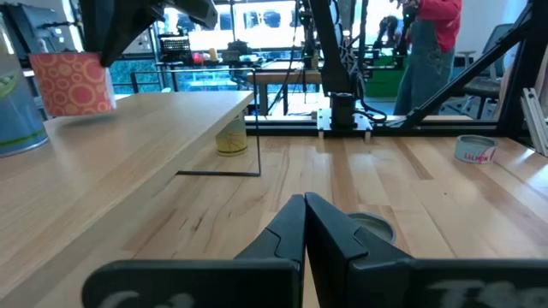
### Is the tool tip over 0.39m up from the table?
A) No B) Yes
A

